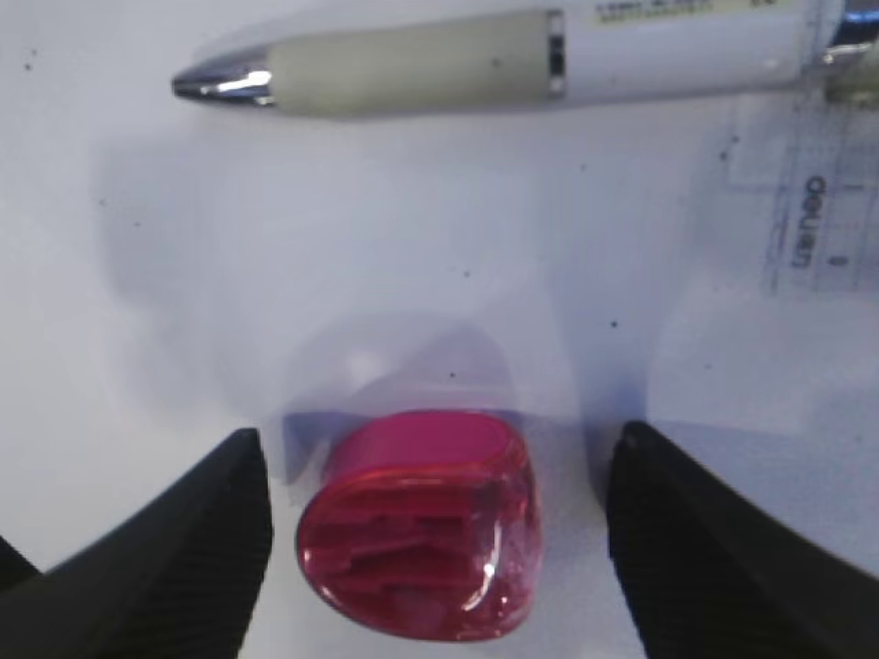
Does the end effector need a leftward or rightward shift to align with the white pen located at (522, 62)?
Right!

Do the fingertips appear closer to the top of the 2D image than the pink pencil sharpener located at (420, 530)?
Yes.

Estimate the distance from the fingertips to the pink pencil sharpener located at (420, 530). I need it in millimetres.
16 millimetres, roughly.

